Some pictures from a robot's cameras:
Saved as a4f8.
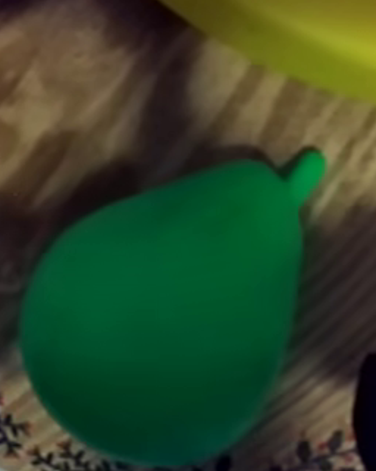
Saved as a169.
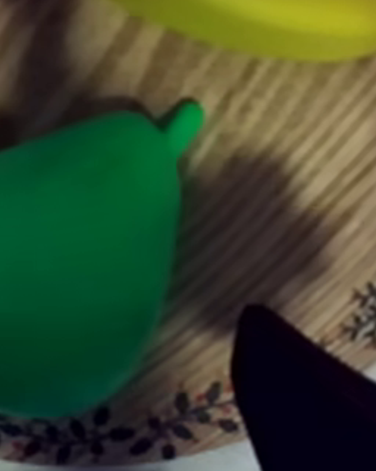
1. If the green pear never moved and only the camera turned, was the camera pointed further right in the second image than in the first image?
Yes
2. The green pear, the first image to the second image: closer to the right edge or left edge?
Left edge
